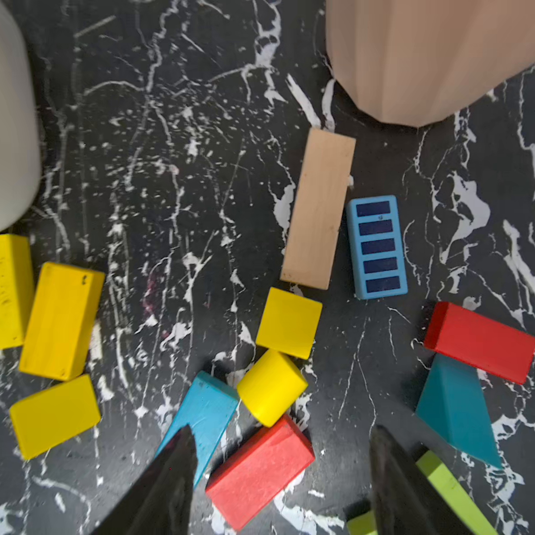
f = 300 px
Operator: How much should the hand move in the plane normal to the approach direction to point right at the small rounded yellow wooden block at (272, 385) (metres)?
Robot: 0.008 left, 0.037 down
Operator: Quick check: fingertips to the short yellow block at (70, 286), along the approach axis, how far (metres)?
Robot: 0.087
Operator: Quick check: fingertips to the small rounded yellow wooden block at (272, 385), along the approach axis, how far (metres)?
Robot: 0.058
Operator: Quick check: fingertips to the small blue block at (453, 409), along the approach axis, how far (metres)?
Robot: 0.058
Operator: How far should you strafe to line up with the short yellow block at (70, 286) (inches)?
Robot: 4.9 left
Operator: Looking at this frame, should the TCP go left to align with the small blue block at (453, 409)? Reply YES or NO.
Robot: NO
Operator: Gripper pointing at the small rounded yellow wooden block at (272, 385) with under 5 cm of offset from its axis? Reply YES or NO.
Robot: YES
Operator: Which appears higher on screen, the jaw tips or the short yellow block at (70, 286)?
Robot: the short yellow block at (70, 286)
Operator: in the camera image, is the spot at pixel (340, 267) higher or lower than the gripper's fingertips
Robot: higher
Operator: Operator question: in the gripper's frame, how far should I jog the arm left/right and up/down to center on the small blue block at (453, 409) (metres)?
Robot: 0.095 right, 0.054 down
